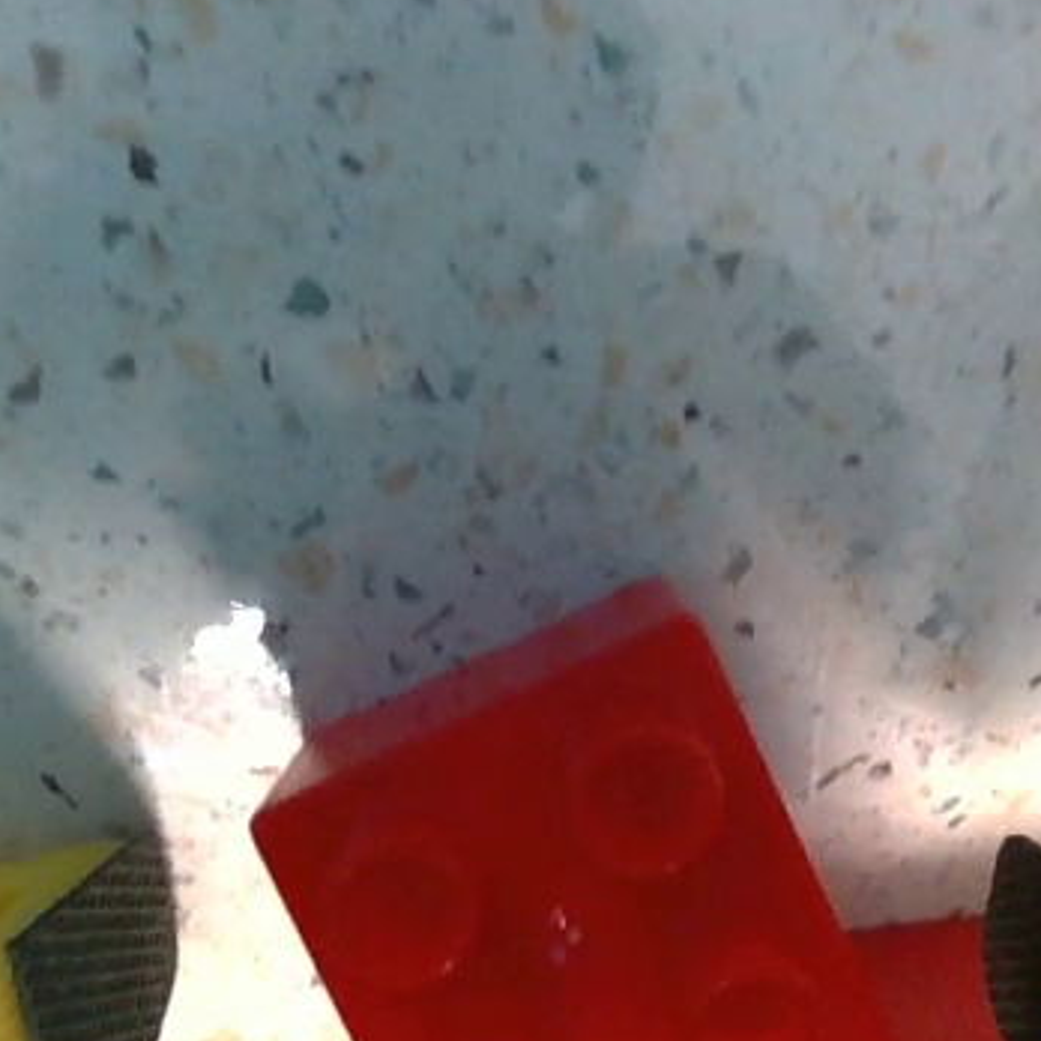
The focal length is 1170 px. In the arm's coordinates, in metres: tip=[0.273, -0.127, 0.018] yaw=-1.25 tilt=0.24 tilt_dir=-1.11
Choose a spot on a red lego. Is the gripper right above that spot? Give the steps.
Red lego: pixel (548, 883)
Going straight down, the gripper lands at: (580, 904)
Offset right in the image ≈ -0.006 m
Offset up in the image ≈ 0.018 m
Image right, in the arm's axes = (cos(yaw), sin(yaw)) = (cos(-1.25), sin(-1.25)) = (0.315, -0.949)
Image up, in the arm's axes = (-sin(yaw), cos(yaw)) = (0.949, 0.315)
Move = offset right · image right + offset up · image up = -0.006 · (0.315, -0.949) + 0.018 · (0.949, 0.315) = (0.015, 0.011) m
Goal = tip + move = (0.273, -0.127) + (0.015, 0.011) = (0.288, -0.116) m
Length of the move = √(0.015² + 0.011²) = 0.019 m
Lined up (within 0.02 m)? 0.019 < 0.02, so yes
